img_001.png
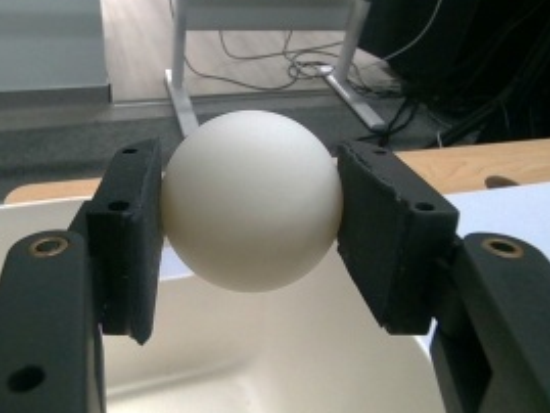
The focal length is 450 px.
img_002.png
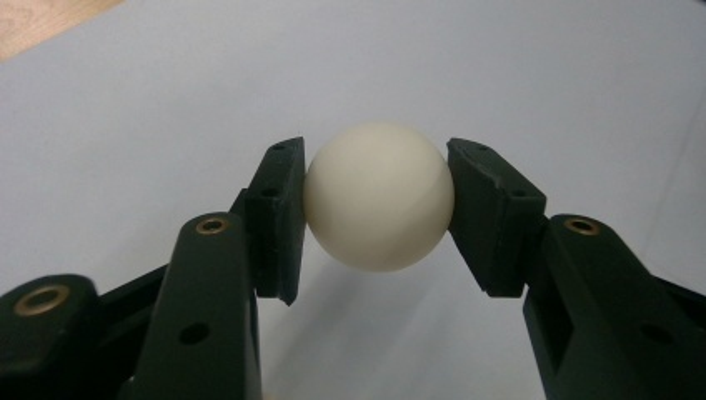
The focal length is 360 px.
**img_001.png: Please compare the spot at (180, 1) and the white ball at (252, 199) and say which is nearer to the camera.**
The white ball at (252, 199).

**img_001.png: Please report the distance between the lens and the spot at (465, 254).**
3.1 in.

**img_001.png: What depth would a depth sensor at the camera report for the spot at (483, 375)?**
3.0 in.

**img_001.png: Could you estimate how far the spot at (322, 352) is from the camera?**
9.1 in.

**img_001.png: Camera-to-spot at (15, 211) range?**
6.8 in.

